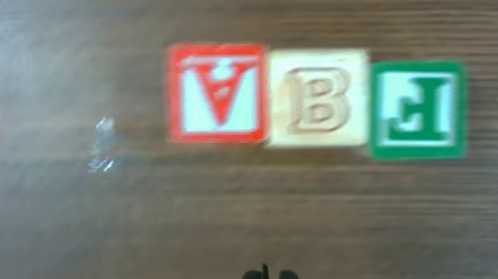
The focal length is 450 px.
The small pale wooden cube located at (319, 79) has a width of 3.0 cm.
